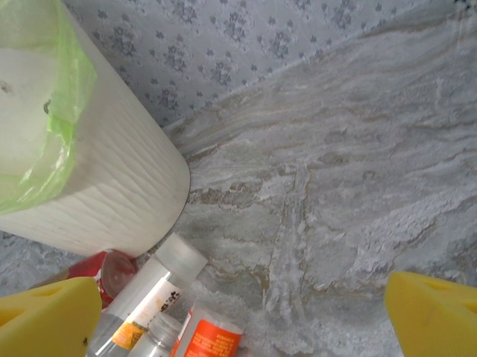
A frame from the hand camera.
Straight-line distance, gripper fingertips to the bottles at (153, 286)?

around 269 mm

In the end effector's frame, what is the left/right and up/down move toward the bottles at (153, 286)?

98 mm left, 179 mm down

